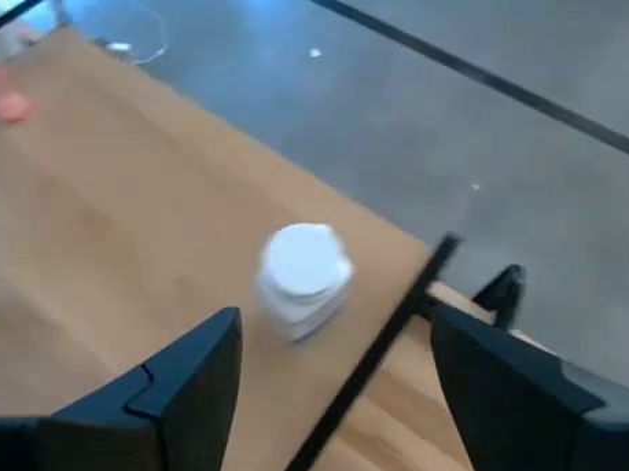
Q: How far apart sideways are the gripper tips and the round white cap near x=302, y=254, and in what direction, in cm? Reply in plain English.
A: Roughly 1.0 cm to the left for the round white cap near x=302, y=254.
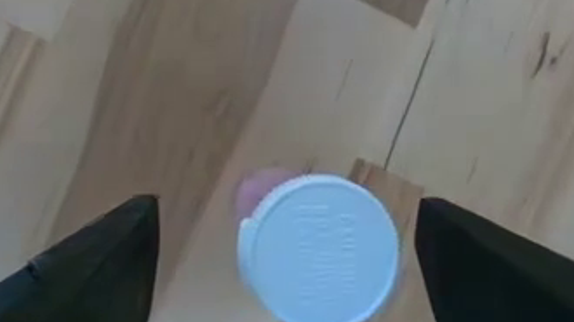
Q: How far apart sideways are the gripper tips and the white cap near x=319, y=234, and in what direction, in cm? Reply in plain English.
A: Roughly 0.2 cm to the right for the white cap near x=319, y=234.
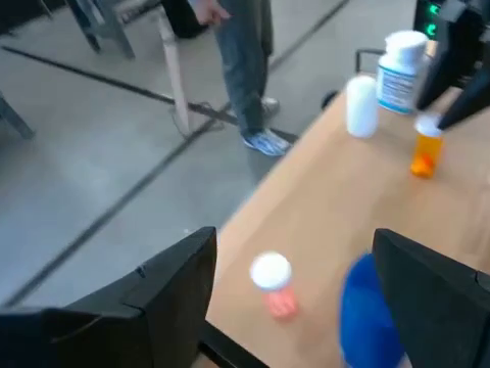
Q: How far apart sideways are the gripper tips and the white cap near x=271, y=271, and in what direction, in cm? Reply in plain English.
A: Roughly 1.1 cm to the left for the white cap near x=271, y=271.
